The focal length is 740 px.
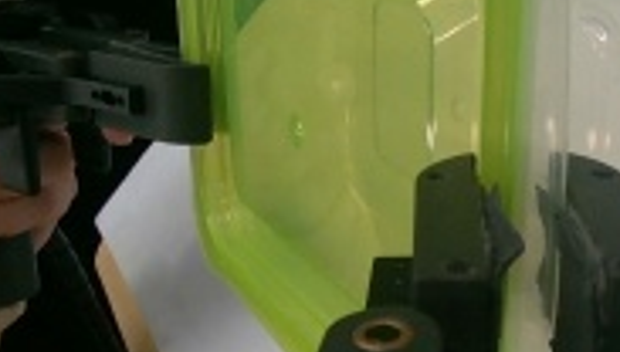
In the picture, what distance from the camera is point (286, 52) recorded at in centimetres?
20.5

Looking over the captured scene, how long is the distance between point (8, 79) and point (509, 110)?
7.75 inches

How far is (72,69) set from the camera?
0.26 meters

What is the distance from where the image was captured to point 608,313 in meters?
0.07

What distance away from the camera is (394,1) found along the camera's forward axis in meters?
0.17

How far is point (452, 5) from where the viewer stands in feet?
0.51

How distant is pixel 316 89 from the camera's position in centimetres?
19.6

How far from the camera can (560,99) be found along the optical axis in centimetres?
9.3

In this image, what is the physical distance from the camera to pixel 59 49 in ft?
0.88

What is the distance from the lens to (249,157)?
0.768 ft

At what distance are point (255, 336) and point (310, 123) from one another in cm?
14.4

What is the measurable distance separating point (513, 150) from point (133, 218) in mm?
416

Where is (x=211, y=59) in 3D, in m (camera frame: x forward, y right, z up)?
(0.237, -0.029, 0.036)

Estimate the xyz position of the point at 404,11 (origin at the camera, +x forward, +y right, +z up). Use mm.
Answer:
(166, 22, 37)

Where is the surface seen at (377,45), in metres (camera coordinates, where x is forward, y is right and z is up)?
(0.174, 0.017, 0.031)

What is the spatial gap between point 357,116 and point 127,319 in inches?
10.80
